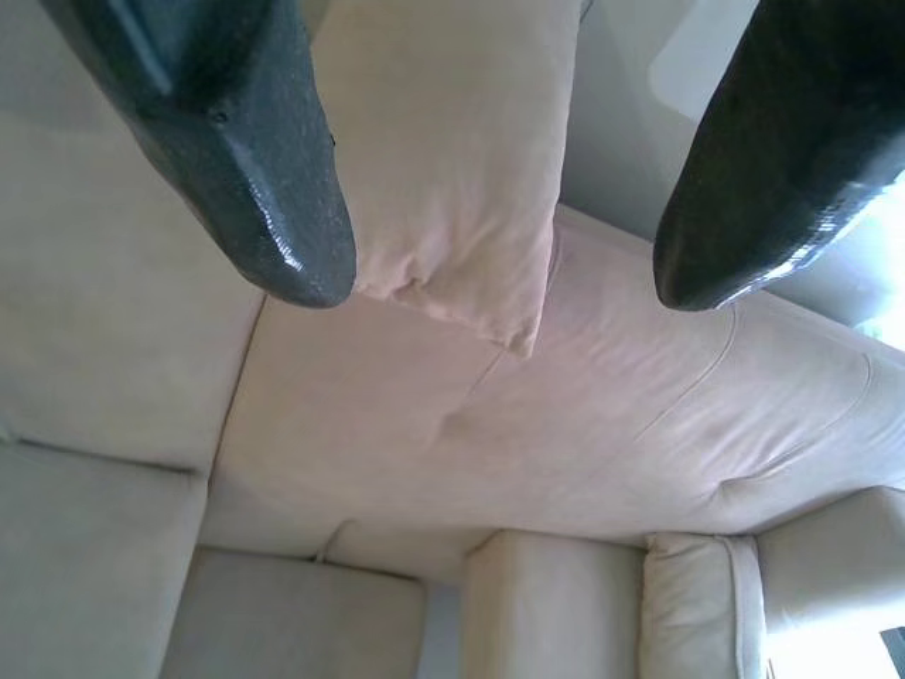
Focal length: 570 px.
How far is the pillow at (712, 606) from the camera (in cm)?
113.0
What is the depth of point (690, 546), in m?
1.105
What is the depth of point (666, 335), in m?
0.731
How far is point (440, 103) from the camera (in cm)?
45.5
